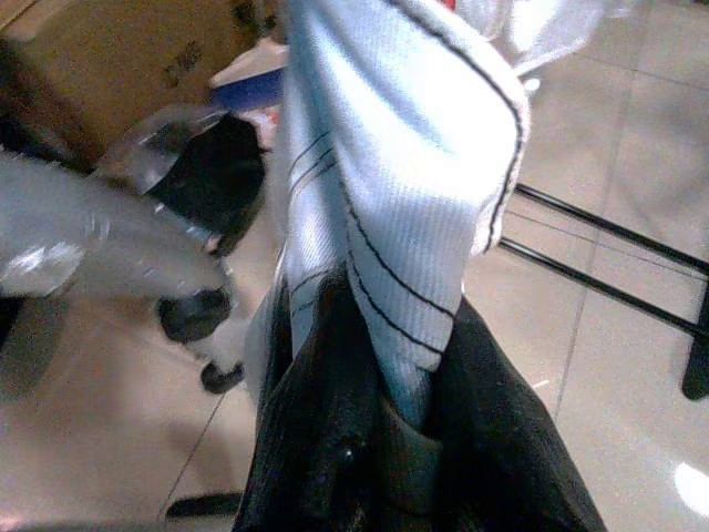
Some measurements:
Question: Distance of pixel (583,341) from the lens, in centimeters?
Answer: 81.3

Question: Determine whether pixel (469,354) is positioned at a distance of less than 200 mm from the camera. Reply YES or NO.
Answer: YES

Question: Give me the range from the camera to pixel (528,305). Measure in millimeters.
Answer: 846

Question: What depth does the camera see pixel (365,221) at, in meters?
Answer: 0.064

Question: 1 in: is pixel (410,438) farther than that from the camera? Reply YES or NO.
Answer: YES

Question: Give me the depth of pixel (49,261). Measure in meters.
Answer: 0.336

